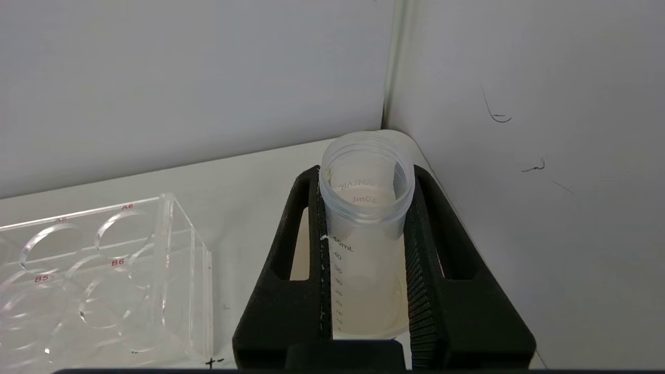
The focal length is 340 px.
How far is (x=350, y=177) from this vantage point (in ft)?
0.403

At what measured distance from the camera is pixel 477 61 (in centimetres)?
20.5

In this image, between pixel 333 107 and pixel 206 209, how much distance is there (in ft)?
0.495

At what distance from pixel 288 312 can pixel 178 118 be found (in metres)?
0.267

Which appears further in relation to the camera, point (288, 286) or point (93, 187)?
point (93, 187)

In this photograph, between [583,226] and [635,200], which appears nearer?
[635,200]

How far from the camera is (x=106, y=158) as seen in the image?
0.993 feet

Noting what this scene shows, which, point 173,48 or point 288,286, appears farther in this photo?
point 173,48

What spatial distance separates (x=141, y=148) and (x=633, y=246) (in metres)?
0.347

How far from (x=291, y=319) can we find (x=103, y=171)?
31.8cm

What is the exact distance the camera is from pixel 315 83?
0.304m

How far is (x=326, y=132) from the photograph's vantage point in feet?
1.149

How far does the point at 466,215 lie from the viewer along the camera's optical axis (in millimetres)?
259

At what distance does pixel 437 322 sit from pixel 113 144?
1.042 ft

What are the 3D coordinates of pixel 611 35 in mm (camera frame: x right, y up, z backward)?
(104, 59, -126)

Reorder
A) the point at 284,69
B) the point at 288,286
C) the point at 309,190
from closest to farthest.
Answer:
the point at 288,286 → the point at 309,190 → the point at 284,69

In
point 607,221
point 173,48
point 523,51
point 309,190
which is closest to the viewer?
point 309,190

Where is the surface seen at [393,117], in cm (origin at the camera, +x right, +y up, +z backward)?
(6.1, 7.7, -35.2)

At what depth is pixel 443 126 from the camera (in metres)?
0.263

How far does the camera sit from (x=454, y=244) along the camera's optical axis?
0.307 feet

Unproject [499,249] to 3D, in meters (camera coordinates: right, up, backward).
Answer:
(0.111, -0.039, -0.227)

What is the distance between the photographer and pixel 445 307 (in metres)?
0.074

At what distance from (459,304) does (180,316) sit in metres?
0.201
